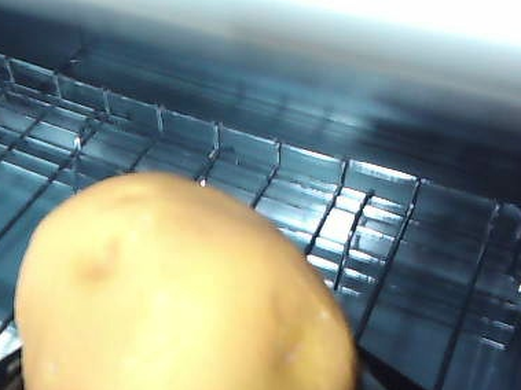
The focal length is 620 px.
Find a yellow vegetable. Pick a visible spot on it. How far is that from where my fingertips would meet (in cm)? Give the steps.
Where the fingertips would meet: pixel (190, 359), depth ≈ 13.4 cm
Yellow vegetable: pixel (190, 368), depth ≈ 8.7 cm
Forward = object depth − fingertip depth = 8.7 − 13.4 = -4.7 cm
Right of the fingertips ≈ 0.0 cm
Down from the fingertips ≈ -0.8 cm
Distance = √(forward² + right² + down²) = √((-4.7)² + 0.0² + (-0.8)²) = 4.8 cm
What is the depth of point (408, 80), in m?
0.079
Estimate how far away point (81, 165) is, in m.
0.303
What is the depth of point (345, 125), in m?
0.281
